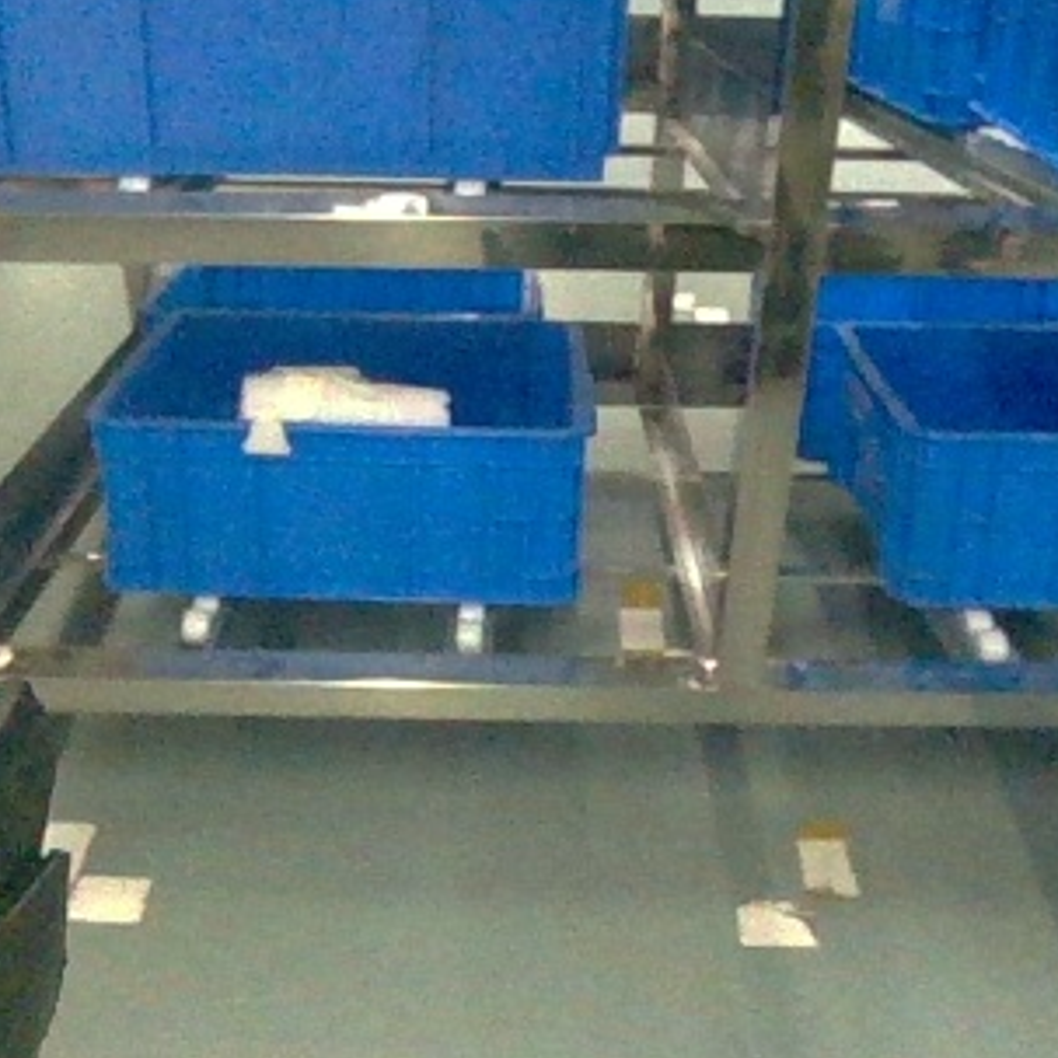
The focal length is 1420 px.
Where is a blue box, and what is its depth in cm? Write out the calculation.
Position in the image: (462, 511)
Edge pixels: (98, 453), (580, 462)
Span in pixels = √((580 − 98)² + (462 − 453)²) = 482 px
Actual span ≈ 39.6 cm
Depth = focal length × actual span / span in pixels = 1420 × 39.6 / 482 = 116.7 cm
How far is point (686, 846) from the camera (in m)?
1.326
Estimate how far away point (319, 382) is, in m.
1.162
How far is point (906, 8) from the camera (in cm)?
130.1
